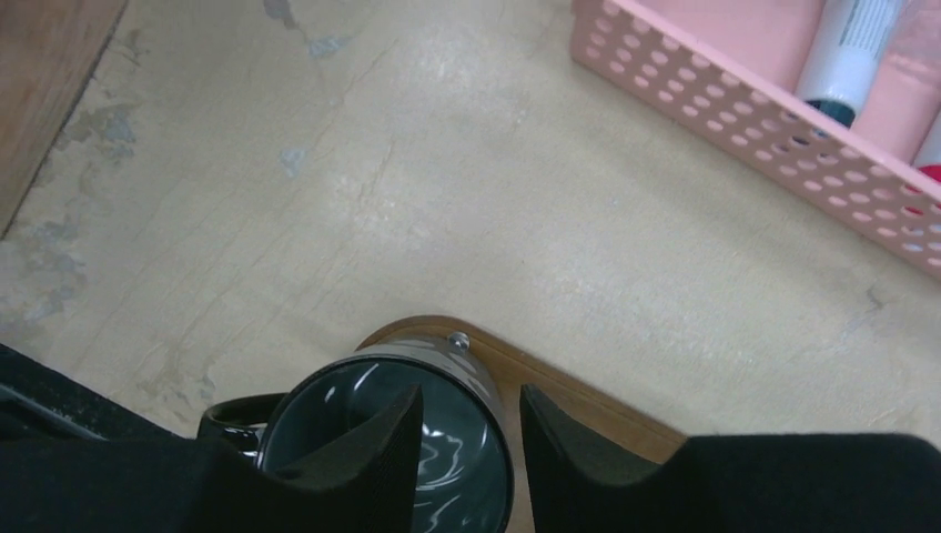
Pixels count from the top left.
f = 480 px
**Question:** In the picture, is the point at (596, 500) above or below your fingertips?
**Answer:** below

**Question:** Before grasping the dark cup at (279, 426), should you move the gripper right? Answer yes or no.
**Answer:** no

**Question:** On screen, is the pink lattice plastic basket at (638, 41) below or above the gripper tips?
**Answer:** above

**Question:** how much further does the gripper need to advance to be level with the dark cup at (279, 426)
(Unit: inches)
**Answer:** 0.2 in

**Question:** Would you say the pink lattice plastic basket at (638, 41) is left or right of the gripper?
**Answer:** right

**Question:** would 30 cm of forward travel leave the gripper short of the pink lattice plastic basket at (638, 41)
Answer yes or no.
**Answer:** no

